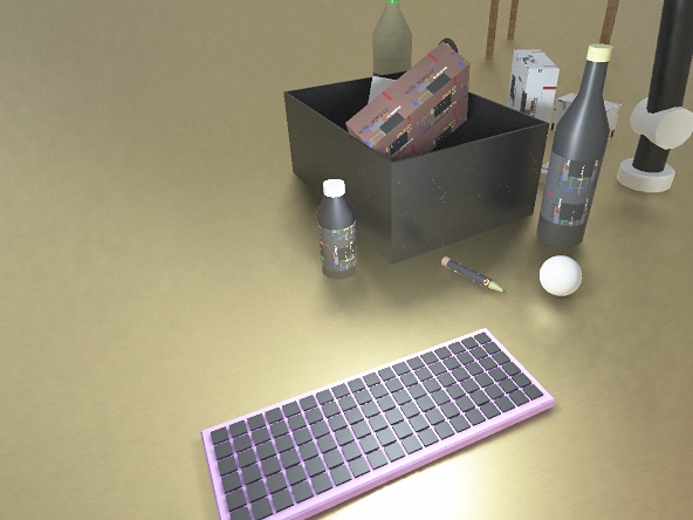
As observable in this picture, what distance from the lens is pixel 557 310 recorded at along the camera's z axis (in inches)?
26.70

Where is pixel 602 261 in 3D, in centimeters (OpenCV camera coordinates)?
(40.0, 0.3, 76.6)

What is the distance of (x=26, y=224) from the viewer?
0.95m

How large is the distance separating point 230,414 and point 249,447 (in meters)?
0.07

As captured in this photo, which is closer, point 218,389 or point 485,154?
point 218,389

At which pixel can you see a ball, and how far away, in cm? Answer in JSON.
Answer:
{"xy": [561, 275], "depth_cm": 67.0}

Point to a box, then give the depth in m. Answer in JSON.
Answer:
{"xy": [417, 107], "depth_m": 0.745}

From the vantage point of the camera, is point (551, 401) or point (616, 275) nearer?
point (551, 401)

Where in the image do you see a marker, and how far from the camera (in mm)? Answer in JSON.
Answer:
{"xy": [471, 274], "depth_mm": 736}

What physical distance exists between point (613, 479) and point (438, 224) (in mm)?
431

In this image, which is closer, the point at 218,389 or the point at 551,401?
the point at 551,401

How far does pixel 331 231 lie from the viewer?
71.7 centimetres

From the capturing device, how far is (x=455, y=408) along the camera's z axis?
535mm

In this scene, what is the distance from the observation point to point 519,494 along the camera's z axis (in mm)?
469

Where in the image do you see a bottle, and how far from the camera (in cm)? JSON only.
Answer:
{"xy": [336, 232], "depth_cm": 71.8}

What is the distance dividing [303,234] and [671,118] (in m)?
0.68

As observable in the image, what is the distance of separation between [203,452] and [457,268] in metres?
0.42

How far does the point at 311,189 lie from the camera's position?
1.01m

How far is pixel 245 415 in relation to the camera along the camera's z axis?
1.805 feet

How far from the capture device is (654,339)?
0.62 meters

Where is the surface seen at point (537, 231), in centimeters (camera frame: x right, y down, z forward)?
(32.3, -4.8, 83.3)
